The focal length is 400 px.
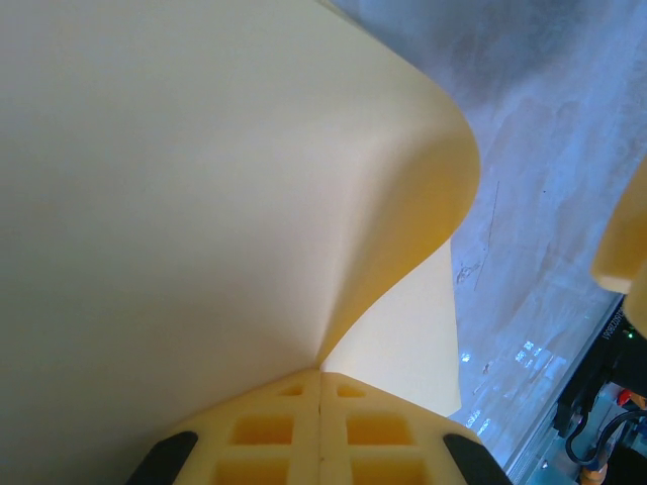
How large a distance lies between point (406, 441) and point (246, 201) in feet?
0.161

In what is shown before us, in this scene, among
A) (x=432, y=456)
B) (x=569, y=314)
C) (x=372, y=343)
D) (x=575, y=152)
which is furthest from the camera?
(x=569, y=314)

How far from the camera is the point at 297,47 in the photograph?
0.200ft

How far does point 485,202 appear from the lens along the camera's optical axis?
122mm

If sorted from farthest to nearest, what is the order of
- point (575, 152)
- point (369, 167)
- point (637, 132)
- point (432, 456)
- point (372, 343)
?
point (637, 132) → point (575, 152) → point (372, 343) → point (369, 167) → point (432, 456)

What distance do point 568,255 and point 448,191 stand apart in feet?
0.455

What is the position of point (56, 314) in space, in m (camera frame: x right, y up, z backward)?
(-0.034, -0.009, -0.051)

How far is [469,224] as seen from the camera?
0.120 metres

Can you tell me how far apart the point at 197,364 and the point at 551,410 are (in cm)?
35.9

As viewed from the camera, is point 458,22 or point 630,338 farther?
point 630,338

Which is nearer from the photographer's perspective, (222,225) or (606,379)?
(222,225)

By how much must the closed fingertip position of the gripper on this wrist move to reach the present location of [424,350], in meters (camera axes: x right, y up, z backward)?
(0.033, 0.001, -0.033)

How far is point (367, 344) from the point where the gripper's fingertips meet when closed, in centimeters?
1.8

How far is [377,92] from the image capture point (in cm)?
7.5

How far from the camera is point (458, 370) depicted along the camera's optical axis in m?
0.153

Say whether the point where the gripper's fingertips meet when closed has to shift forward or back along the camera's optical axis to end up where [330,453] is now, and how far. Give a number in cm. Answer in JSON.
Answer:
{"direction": "back", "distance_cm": 3.6}

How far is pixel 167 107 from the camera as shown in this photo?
0.052 m

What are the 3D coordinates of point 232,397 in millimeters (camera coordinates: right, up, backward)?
(-16, -29, -77)

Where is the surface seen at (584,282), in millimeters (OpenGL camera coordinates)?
(170, -23, -250)

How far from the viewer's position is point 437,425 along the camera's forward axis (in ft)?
0.214

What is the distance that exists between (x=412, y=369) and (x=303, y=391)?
58mm

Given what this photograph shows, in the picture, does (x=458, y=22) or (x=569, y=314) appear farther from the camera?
(x=569, y=314)

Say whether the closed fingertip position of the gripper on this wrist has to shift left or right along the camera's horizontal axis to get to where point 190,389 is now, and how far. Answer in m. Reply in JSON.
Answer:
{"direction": "left", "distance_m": 0.023}

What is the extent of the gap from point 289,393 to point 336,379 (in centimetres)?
1.1

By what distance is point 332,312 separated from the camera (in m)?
0.088

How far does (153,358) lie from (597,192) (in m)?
0.224

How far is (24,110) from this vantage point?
0.042m
